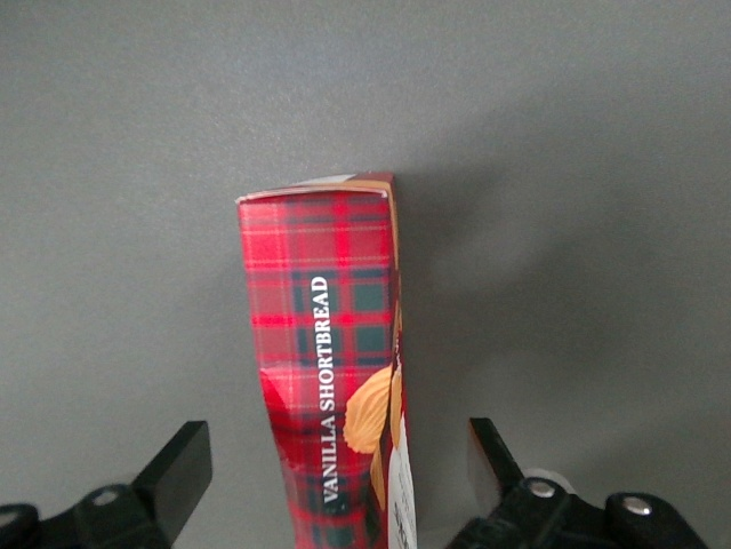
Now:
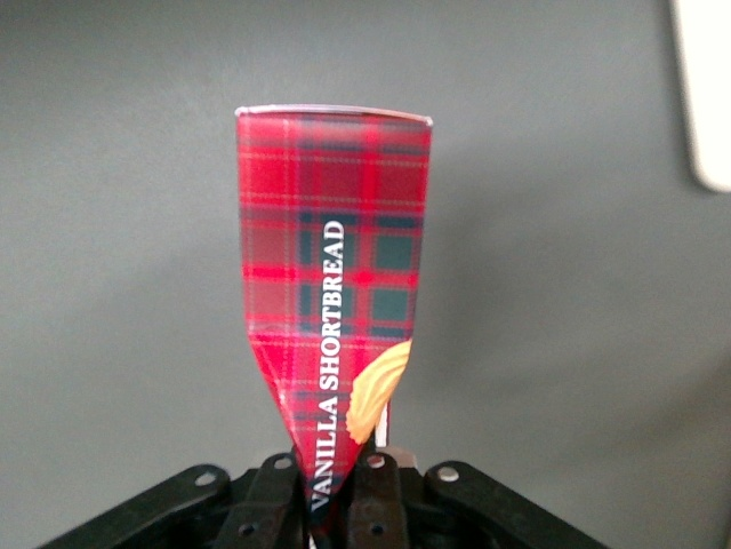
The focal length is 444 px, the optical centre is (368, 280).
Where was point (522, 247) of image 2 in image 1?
[699, 207]
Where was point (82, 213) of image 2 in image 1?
out of view
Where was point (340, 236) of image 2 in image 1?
moved
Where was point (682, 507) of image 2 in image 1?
out of view
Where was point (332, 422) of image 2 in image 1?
moved
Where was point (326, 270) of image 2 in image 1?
moved
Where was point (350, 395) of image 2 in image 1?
moved
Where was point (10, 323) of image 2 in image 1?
out of view
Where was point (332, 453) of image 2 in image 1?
moved
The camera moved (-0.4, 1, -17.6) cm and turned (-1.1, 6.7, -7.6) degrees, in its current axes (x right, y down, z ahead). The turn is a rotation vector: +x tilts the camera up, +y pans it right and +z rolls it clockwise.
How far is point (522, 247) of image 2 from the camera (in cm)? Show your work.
Match in image 1: (699, 207)
Lens distortion: small
With the camera's turn undone = (699, 207) rotated by (1.1, -6.7, 7.6) degrees = (632, 242)
Shift in x = 632 - 522 = 110 px
Pixels from centre = 632 - 368 = 264 px
Depth = (focal length * move right - pixels from centre * move ahead) / shift = (444 * (-0.4) - 264 * (-17.6)) / 110 = (-177.6 - (-4646.4)) / 110 = 4468.8 / 110 = 40.6 cm
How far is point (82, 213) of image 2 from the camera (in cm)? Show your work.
Match in image 1: out of view, so can't triangulate
Depth ≈ 37.7 cm
